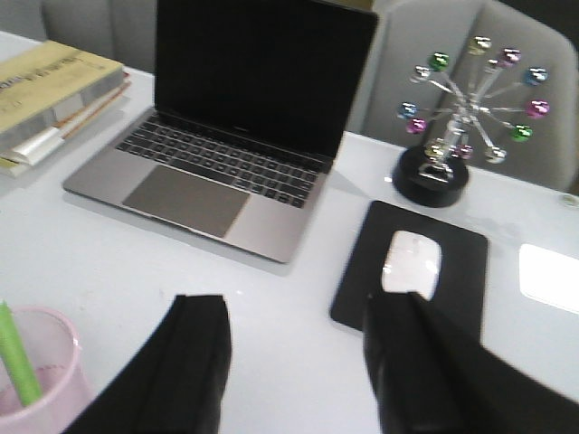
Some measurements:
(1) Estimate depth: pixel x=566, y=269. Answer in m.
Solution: 0.573 m.
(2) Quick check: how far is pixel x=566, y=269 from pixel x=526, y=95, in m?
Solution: 0.335 m.
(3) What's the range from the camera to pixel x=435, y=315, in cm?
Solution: 9.7 cm.
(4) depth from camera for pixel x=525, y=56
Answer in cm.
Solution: 75.4 cm.
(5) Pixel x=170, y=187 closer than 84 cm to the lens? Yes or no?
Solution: Yes.
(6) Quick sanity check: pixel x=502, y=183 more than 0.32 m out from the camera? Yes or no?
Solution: Yes.
